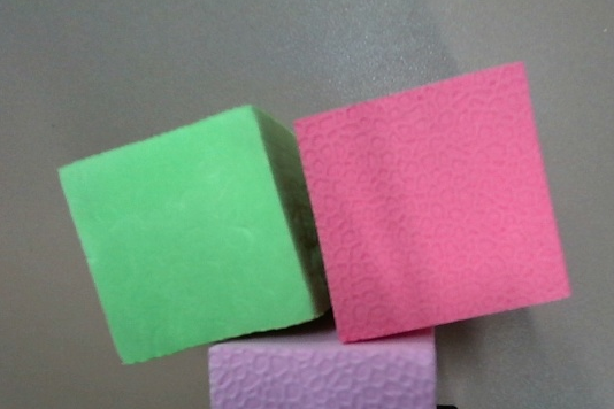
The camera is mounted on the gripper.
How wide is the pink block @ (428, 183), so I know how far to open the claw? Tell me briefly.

About 2.3 inches.

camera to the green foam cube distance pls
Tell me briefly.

Roughly 4.7 inches from the viewpoint.

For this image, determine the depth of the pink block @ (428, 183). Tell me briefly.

4.5 inches or so.

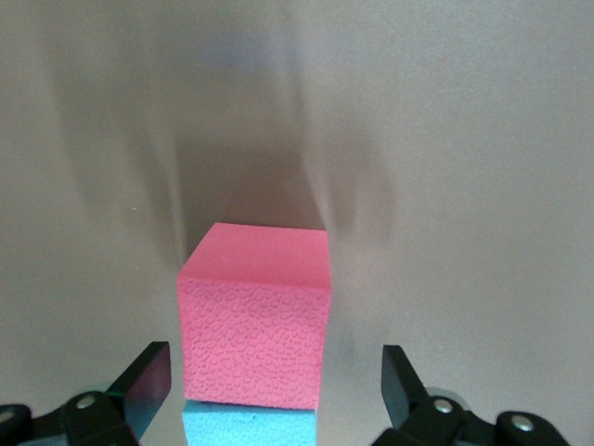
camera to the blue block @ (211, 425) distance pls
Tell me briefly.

Roughly 5.9 inches from the viewpoint.

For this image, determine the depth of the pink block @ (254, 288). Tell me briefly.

5.1 inches or so.

